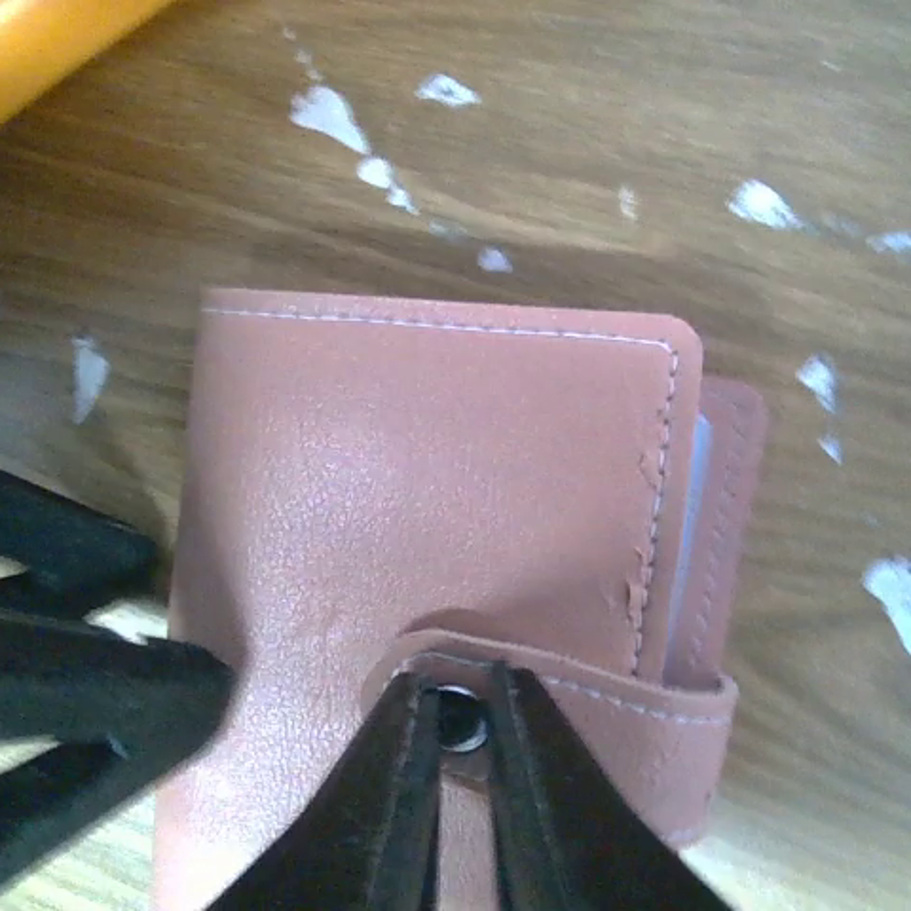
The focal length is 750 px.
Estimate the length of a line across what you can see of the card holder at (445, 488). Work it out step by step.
Actual size ≈ 7.7 cm
Edges: (174, 596), (723, 632)
Size in the image = √((723 − 174)² + (632 − 596)²) = 550 px
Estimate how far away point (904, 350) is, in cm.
10.2
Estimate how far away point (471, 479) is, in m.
0.092
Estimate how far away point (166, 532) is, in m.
0.125
